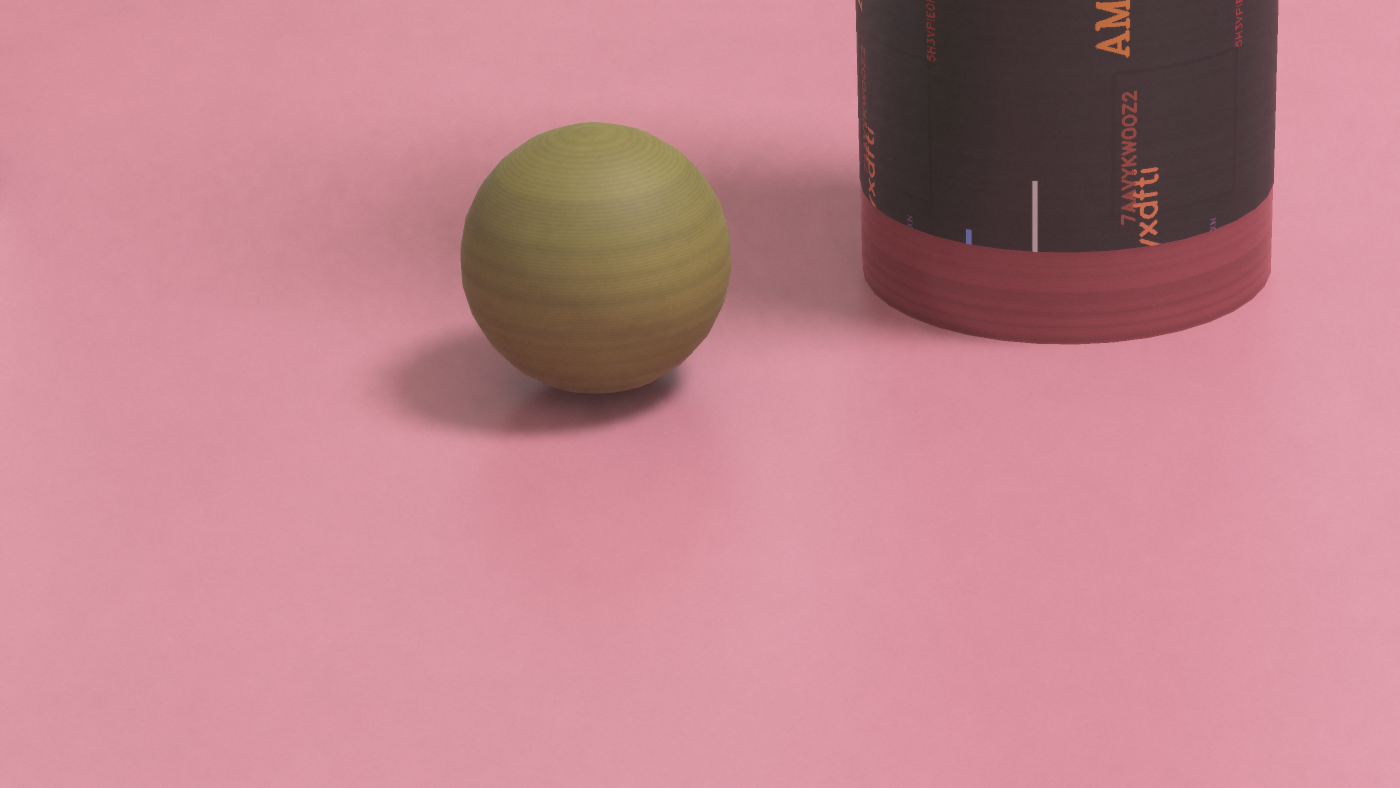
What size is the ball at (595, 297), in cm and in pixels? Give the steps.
Actual span: about 3.9 cm
Edge pixels: (595, 122), (595, 393)
Span in pixels = 393 - 122 = 271 px
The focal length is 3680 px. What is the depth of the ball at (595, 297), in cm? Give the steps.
Distance = focal length * actual span / span in pixels = 3680 * 3.9 / 271 = 53.0 cm
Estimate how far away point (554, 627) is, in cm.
47.8
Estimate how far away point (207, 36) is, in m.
0.704
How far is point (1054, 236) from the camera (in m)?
0.547
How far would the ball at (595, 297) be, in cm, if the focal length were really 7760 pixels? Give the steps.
Distance = focal length * actual span / span in pixels = 7760 * 3.9 / 271 = 111.7 cm
